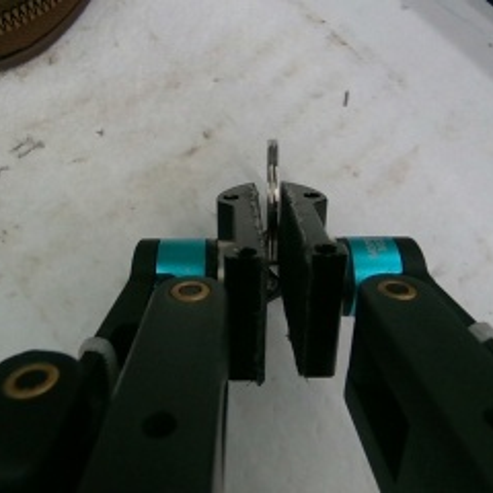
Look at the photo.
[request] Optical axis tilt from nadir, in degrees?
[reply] 19
